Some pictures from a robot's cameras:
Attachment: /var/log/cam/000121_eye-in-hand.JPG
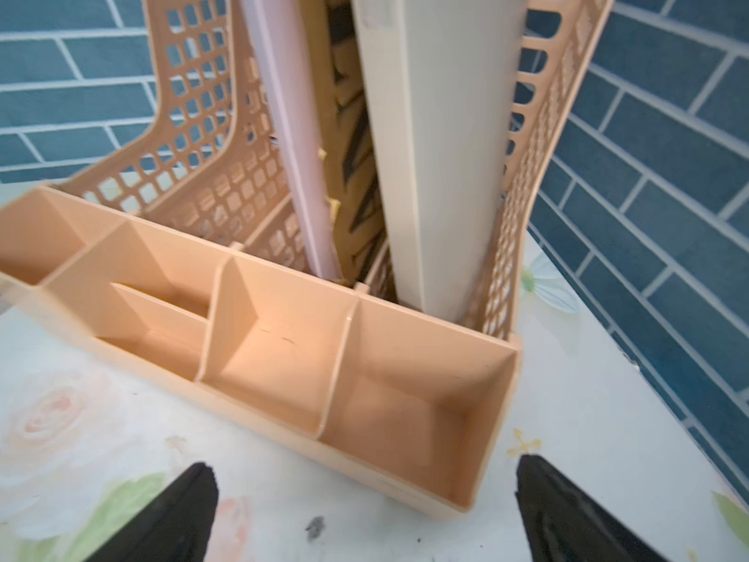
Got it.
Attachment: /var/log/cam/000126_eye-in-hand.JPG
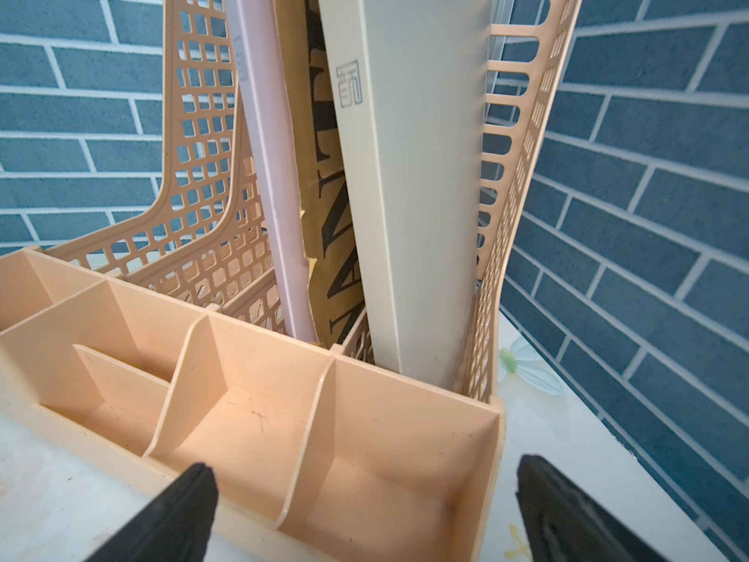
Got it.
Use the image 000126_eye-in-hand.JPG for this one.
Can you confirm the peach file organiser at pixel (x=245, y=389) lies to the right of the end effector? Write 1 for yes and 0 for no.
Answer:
0
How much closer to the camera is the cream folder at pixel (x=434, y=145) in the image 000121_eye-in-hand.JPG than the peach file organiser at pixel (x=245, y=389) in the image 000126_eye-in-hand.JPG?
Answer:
7.7 centimeters
